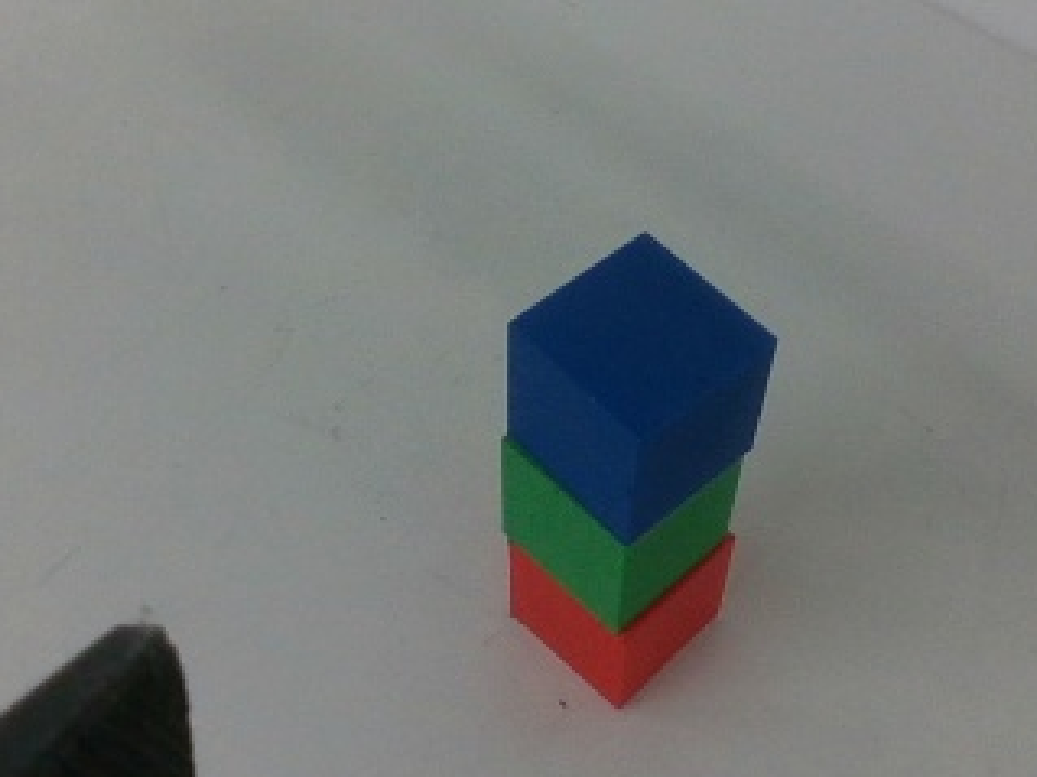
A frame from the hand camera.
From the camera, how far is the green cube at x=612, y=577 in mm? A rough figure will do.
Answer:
414 millimeters.
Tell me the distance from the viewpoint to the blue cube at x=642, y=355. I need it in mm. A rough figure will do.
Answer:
371 millimeters.
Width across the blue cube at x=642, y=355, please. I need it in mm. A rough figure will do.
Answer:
67 millimeters.
